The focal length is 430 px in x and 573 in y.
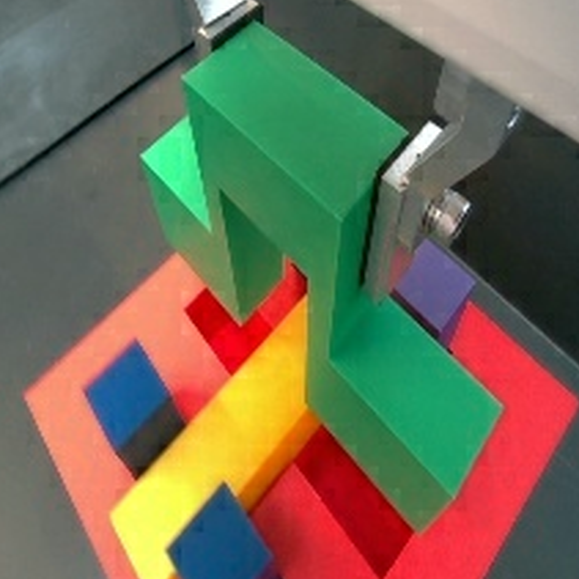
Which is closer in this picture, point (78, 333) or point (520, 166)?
point (520, 166)

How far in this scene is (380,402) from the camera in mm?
145

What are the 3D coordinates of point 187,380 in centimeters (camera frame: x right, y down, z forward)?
(-6.1, 4.1, 25.4)

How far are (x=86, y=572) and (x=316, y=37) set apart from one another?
348mm

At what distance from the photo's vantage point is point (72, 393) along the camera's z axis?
25.4 centimetres

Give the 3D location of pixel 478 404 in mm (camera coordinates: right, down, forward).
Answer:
(63, 29, 144)

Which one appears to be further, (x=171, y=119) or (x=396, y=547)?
(x=171, y=119)

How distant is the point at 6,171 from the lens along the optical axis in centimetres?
40.7

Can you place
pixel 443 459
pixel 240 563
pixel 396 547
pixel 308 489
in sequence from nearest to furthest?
pixel 443 459 → pixel 240 563 → pixel 308 489 → pixel 396 547

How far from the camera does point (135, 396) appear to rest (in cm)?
19.4

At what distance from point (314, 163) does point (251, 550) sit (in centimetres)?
11.5

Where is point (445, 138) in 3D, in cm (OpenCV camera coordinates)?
(3.6, -2.6, 10.0)

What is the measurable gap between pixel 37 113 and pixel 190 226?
32.7cm

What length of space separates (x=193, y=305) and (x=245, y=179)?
16.0 cm

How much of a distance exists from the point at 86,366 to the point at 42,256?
0.497ft

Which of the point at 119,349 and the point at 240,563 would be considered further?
the point at 119,349

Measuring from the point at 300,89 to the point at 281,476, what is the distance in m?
0.160

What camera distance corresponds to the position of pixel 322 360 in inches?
6.13

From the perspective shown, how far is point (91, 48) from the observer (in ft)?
1.441

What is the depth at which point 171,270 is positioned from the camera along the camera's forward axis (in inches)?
11.38

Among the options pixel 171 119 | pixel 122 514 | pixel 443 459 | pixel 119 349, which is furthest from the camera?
pixel 171 119

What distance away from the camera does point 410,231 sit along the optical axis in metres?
0.114

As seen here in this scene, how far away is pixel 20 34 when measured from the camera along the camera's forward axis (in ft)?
1.339
